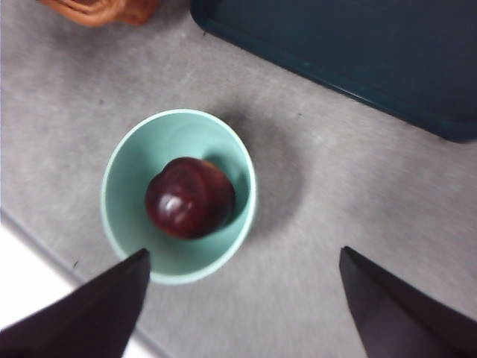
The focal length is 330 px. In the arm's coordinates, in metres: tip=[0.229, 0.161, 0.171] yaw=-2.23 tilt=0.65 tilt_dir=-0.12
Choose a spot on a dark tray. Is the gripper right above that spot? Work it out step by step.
Dark tray: pixel (401, 56)
Where the gripper would land: (312, 249)
Error right in the picture ≈ 0.069 m
Error up in the picture ≈ 0.141 m
Picture right, in the arm's axes = (cos(yaw), sin(yaw)) = (cos(-2.23), sin(-2.23)) = (-0.612, -0.790)
Picture up, in the arm's axes = (-sin(yaw), cos(yaw)) = (0.790, -0.612)
Move = error right · picture right + error up · picture up = 0.069 · (-0.612, -0.790) + 0.141 · (0.790, -0.612) = (0.069, -0.141) m
Target = tip + move = (0.229, 0.161) + (0.069, -0.141) = (0.298, 0.020) m
Distance to move = √(0.069² + (-0.141)²) = 0.157 m
Lined up (within 0.02 m)? 0.157 ≥ 0.02, so no
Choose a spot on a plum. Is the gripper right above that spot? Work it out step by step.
Plum: pixel (189, 201)
Where the gripper would land: (312, 249)
Error right in the picture ≈ -0.071 m
Error up in the picture ≈ 0.031 m
Picture right, in the arm's axes = (cos(yaw), sin(yaw)) = (cos(-2.23), sin(-2.23)) = (-0.612, -0.790)
Picture up, in the arm's axes = (-sin(yaw), cos(yaw)) = (0.790, -0.612)
Move = error right · picture right + error up · picture up = -0.071 · (-0.612, -0.790) + 0.031 · (0.790, -0.612) = (0.068, 0.037) m
Target = tip + move = (0.229, 0.161) + (0.068, 0.037) = (0.297, 0.198) m
Distance to move = √(0.068² + 0.037²) = 0.077 m
Lined up (within 0.02 m)? 0.077 ≥ 0.02, so no
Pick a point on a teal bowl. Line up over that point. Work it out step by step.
Teal bowl: pixel (174, 133)
Where the gripper would land: (312, 249)
Error right in the picture ≈ -0.100 m
Error up in the picture ≈ 0.088 m
Picture right, in the arm's axes = (cos(yaw), sin(yaw)) = (cos(-2.23), sin(-2.23)) = (-0.612, -0.790)
Picture up, in the arm's axes = (-sin(yaw), cos(yaw)) = (0.790, -0.612)
Move = error right · picture right + error up · picture up = -0.100 · (-0.612, -0.790) + 0.088 · (0.790, -0.612) = (0.131, 0.025) m
Target = tip + move = (0.229, 0.161) + (0.131, 0.025) = (0.360, 0.186) m
Distance to move = √(0.131² + 0.025²) = 0.133 m
Already lined up (within 0.02 m)? 0.133 ≥ 0.02, so no
